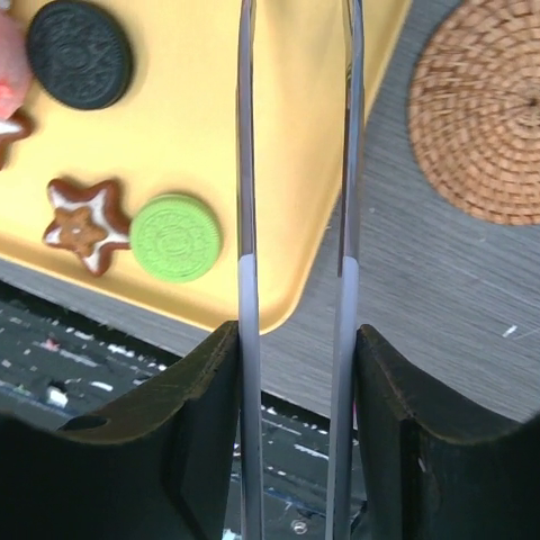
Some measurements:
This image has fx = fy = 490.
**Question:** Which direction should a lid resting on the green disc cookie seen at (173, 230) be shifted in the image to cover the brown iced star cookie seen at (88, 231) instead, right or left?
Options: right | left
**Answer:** left

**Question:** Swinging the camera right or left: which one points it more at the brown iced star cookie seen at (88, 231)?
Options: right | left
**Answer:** left

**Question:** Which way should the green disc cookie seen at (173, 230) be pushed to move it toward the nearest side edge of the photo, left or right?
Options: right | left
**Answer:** left

